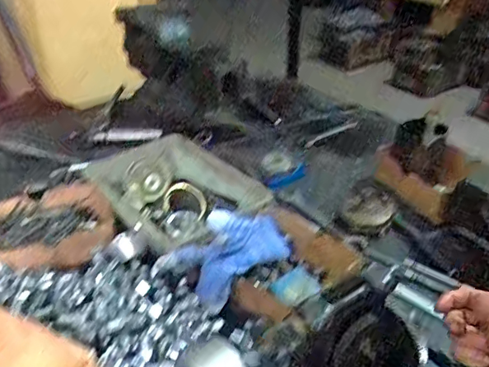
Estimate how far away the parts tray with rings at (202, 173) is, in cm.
74.8
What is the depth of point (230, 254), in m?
0.595
